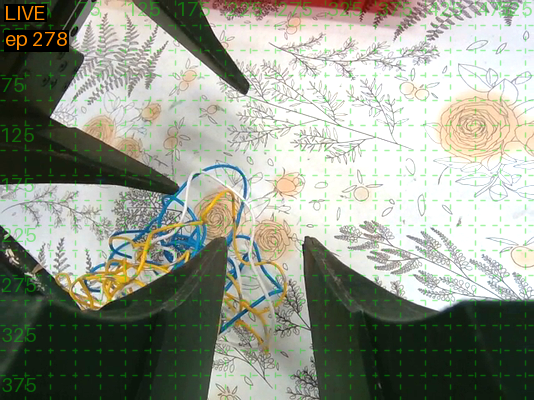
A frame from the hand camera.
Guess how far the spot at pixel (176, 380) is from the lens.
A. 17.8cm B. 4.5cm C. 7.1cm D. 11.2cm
C. 7.1cm
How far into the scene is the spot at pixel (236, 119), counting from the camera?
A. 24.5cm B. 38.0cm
A. 24.5cm
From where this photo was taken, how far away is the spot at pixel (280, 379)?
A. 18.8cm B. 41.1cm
A. 18.8cm
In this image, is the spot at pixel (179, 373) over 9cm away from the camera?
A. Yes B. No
B. No
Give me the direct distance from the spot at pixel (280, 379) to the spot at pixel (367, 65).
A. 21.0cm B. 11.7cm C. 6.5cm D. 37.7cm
A. 21.0cm
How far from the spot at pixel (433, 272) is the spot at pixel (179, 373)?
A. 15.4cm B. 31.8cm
A. 15.4cm
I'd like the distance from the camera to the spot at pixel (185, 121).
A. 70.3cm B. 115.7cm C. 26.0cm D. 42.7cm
C. 26.0cm
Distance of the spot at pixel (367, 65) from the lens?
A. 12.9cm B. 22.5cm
B. 22.5cm
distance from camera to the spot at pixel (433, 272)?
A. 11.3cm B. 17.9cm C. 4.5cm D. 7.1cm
B. 17.9cm
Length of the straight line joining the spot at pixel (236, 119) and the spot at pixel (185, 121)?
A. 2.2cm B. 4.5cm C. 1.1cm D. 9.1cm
B. 4.5cm
